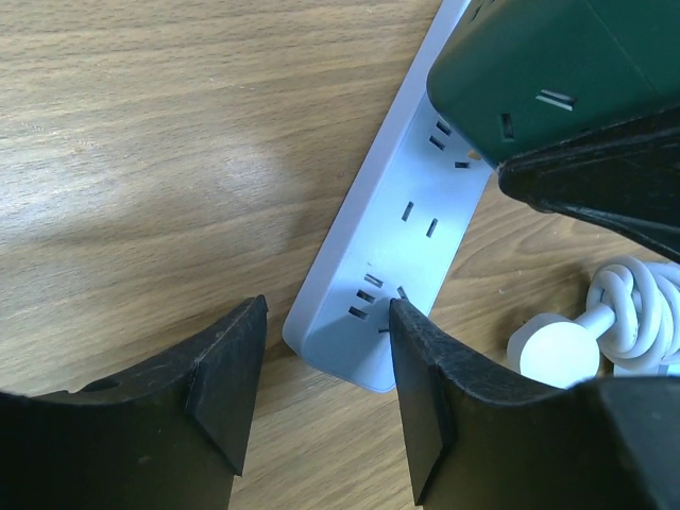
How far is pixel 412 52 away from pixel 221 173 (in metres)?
0.100

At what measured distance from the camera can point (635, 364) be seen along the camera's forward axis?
212mm

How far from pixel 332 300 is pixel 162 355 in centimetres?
6.3

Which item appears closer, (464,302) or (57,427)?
(57,427)

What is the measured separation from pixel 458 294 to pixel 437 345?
0.360 feet

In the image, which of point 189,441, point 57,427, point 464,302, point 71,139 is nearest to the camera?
point 57,427

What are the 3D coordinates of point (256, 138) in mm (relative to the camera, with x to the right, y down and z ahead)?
(-32, -45, 154)

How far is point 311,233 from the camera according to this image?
0.543ft

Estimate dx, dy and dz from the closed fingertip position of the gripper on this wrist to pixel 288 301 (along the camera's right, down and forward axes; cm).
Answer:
(-1.6, 0.0, 1.4)

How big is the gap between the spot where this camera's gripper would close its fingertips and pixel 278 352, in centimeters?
3.1

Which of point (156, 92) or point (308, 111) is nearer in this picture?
point (156, 92)

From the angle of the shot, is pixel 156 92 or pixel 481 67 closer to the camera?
pixel 481 67

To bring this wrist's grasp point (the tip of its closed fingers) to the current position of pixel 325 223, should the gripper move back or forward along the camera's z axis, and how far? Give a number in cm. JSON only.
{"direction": "forward", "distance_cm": 1.9}

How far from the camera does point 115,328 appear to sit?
0.450ft

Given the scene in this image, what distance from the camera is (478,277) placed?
206 millimetres

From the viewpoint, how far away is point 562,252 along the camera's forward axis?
23.3cm

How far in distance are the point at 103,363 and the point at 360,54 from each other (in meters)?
0.151

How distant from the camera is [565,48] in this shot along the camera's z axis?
8.2 centimetres

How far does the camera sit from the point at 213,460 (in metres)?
0.089

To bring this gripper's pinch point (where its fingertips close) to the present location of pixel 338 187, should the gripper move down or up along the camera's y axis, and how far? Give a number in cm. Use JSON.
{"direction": "up", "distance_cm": 4.6}

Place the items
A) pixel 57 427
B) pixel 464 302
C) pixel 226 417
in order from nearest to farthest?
pixel 57 427 < pixel 226 417 < pixel 464 302

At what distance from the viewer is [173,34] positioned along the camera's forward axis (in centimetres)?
13.9

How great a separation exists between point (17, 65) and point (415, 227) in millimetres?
135

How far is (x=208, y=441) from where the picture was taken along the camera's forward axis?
8.6 cm

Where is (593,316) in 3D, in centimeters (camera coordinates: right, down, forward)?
(11.3, 2.5, 18.7)

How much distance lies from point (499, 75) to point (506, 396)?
0.071 meters

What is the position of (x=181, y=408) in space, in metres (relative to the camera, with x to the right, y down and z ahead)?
(-0.028, 0.026, 0.072)
